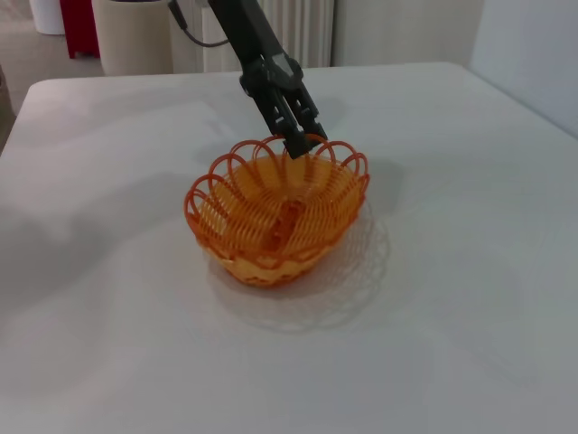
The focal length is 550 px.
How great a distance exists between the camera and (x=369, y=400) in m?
0.292

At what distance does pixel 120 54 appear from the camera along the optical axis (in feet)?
5.740

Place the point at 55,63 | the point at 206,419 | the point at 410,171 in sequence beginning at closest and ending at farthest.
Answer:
the point at 206,419, the point at 410,171, the point at 55,63

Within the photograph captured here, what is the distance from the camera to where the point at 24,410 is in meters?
0.279

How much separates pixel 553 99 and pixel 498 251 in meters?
0.314

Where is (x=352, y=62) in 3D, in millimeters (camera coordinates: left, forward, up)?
(-162, 1543, 436)

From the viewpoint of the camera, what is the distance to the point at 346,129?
586 millimetres

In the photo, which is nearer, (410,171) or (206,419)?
(206,419)

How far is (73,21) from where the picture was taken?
2.343 metres

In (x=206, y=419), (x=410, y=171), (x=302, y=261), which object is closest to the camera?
(x=206, y=419)

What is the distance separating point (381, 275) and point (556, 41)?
1.347 feet

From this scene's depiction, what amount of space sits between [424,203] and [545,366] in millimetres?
179

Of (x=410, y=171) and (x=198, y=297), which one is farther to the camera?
(x=410, y=171)

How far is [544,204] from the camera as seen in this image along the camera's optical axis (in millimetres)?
469

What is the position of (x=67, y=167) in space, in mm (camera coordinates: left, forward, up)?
(203, 493, 45)

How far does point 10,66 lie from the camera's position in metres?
2.325

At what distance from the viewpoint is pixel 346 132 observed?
581mm

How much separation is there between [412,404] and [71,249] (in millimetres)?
255

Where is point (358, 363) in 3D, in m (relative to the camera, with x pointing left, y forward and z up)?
(-0.037, 0.313, -0.083)

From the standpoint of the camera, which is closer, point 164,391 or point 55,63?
point 164,391

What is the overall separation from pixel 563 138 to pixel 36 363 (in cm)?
53.8

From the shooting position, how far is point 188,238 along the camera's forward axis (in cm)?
41.0

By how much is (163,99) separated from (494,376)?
18.82 inches
